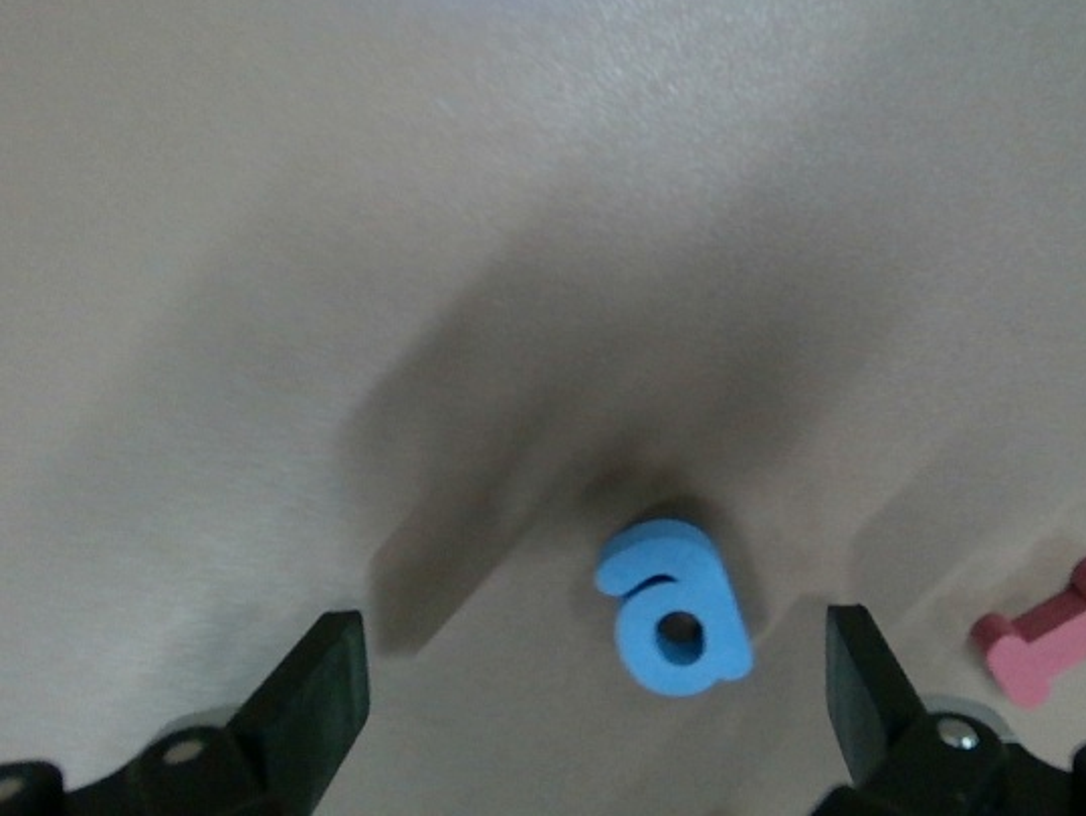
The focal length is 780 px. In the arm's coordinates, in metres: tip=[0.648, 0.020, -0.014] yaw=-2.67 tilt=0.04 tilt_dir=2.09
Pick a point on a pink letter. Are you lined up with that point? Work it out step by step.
Pink letter: at (1062, 627)
Spot straight below the gripper: (599, 619)
Gap right in the picture ≈ 0.093 m
Gap up in the picture ≈ 0.003 m
Picture right, in the arm's axes = (cos(yaw), sin(yaw)) = (cos(-2.67), sin(-2.67)) = (-0.891, -0.454)
Picture up, in the arm's axes = (-sin(yaw), cos(yaw)) = (0.454, -0.891)
Move = gap right × picture right + gap up × picture up = 0.093 × (-0.891, -0.454) + 0.003 × (0.454, -0.891) = (-0.082, -0.045) m
Goal = tip + move = (0.648, 0.020) + (-0.082, -0.045) = (0.566, -0.025) m
Length of the move = √((-0.082)² + (-0.045)²) = 0.094 m
Lined up (within 0.02 m)? 0.094 ≥ 0.02, so no
